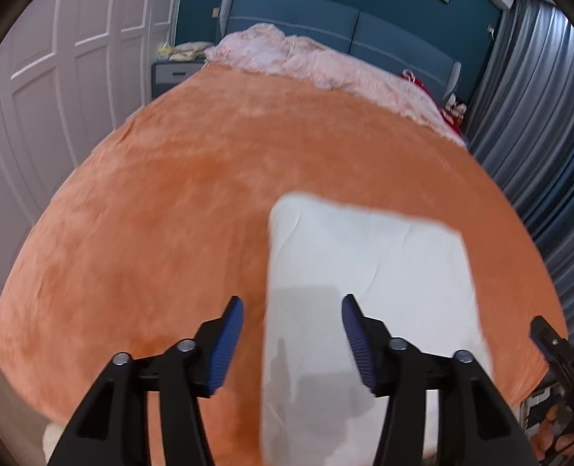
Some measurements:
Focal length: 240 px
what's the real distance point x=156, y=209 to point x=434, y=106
172.0 cm.
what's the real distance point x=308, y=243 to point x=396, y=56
187.1 cm.
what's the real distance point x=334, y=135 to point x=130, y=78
142.0 cm.
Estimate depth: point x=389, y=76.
118.2 cm.
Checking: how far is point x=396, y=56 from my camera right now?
126.0 cm.
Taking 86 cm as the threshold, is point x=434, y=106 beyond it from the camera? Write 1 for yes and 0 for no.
1
